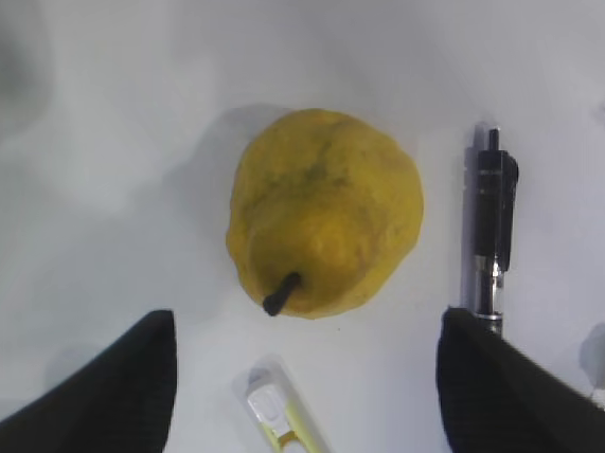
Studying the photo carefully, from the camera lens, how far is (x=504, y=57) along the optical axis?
21.5 centimetres

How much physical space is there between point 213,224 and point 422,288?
91 millimetres

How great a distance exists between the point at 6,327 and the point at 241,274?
0.111 meters

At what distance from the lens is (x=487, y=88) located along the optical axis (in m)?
0.215

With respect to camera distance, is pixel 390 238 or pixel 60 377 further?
pixel 60 377

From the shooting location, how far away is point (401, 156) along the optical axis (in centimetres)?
17.4

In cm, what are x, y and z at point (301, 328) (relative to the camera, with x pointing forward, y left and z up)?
(21.9, 0.0, -4.3)

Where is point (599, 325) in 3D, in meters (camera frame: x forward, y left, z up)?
(0.223, -0.124, -0.041)

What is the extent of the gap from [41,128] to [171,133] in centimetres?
5.1

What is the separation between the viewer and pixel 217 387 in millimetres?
219

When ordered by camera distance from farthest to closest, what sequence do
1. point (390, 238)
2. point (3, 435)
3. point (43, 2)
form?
point (43, 2) → point (390, 238) → point (3, 435)

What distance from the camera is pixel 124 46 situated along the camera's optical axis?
0.687 feet

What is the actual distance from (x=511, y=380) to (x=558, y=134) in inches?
6.36

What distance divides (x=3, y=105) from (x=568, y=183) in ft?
0.763

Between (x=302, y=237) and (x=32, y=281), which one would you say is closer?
(x=302, y=237)

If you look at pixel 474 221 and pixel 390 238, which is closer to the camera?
pixel 390 238

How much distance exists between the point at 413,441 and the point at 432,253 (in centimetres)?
7.9

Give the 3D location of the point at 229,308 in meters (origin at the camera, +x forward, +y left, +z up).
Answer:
(0.217, 0.030, -0.034)

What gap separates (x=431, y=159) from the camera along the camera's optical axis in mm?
216

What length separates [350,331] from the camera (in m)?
0.219

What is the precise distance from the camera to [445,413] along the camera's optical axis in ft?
0.381

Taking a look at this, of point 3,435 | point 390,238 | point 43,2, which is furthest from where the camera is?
point 43,2

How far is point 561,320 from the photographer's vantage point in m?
0.222
